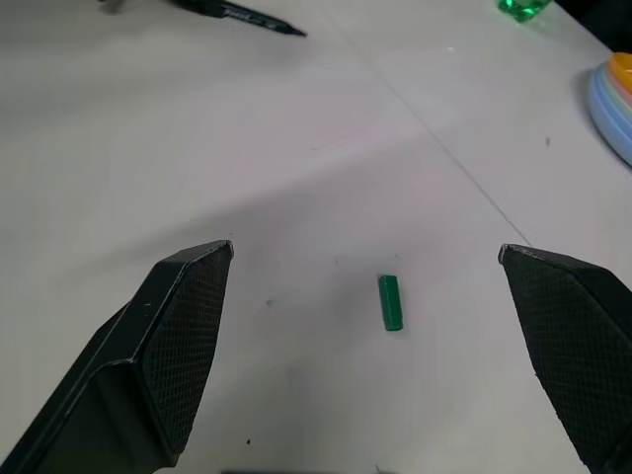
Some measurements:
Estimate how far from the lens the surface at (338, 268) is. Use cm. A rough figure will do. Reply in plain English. The camera sees the surface at (338, 268) at a depth of 24 cm.
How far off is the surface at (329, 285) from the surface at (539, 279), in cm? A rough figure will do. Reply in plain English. The direct distance between the surface at (539, 279) and the surface at (329, 285) works out to 15 cm.
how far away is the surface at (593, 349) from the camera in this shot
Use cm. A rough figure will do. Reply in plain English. From where the picture was taken, the surface at (593, 349) is about 7 cm away.
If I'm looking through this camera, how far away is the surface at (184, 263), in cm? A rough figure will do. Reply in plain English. The z-distance from the camera to the surface at (184, 263) is 8 cm.
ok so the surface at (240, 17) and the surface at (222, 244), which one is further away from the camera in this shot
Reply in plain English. Checking the surface at (240, 17) against the surface at (222, 244), the farther from the camera turns out to be the surface at (240, 17).
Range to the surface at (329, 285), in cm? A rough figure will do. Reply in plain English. The camera's distance to the surface at (329, 285) comes out to 23 cm.
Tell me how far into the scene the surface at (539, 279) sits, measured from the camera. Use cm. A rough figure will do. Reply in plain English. The surface at (539, 279) has a depth from the camera of 9 cm.
